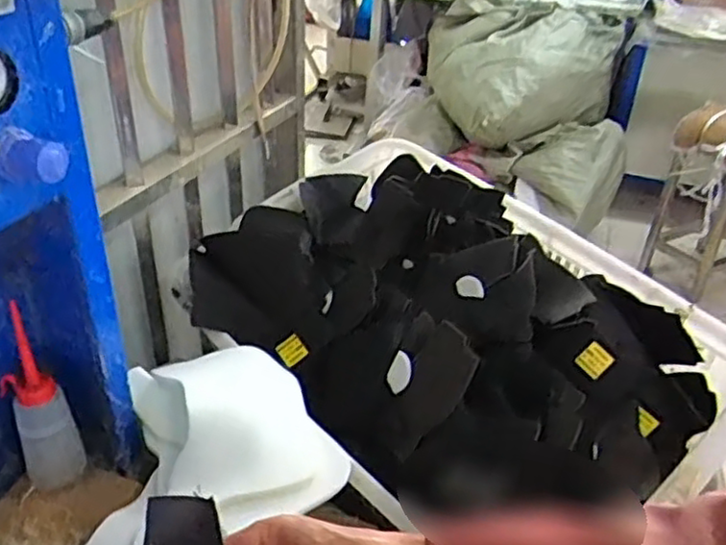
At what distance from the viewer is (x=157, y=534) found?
397 millimetres

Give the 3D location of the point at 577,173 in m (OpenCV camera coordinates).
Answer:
(0.648, -0.299, 2.164)

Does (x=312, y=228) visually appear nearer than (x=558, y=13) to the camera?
Yes

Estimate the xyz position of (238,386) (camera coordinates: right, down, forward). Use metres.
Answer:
(-0.123, 0.112, 0.691)

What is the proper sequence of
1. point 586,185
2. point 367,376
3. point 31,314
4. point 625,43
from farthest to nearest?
point 625,43 → point 586,185 → point 367,376 → point 31,314

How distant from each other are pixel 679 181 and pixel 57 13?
81.03 inches

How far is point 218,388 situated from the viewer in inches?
26.67

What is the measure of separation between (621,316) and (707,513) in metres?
0.373

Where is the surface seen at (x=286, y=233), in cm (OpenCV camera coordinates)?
(-9.7, -5.0, 88.8)

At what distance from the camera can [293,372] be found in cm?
74.4

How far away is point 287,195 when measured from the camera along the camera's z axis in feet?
3.041

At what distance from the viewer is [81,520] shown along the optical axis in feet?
2.037

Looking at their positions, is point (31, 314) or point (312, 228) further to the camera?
point (312, 228)

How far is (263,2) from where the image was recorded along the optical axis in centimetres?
93.6

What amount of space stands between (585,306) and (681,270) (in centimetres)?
172.2

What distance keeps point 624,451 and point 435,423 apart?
0.657 ft

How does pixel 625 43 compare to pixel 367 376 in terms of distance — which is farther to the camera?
pixel 625 43

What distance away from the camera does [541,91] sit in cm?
215.8

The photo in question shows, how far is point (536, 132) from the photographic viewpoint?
225.4 cm

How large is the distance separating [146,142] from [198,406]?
362 millimetres

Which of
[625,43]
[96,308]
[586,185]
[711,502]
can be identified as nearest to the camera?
[711,502]

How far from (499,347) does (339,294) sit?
7.92 inches

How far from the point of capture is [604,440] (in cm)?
74.4
